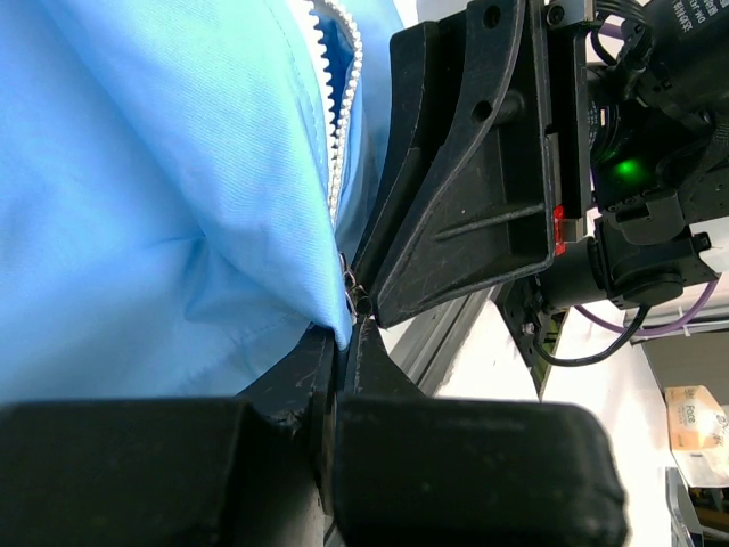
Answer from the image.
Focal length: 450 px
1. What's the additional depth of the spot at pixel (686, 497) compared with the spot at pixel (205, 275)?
about 20.9 inches
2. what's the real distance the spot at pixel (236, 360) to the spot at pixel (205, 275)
about 1.3 inches
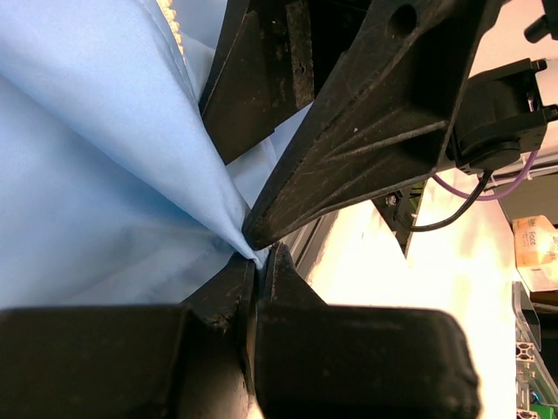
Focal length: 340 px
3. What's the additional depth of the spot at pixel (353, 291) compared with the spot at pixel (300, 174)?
about 7.4 inches
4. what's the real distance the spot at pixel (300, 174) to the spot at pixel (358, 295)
about 8.7 inches
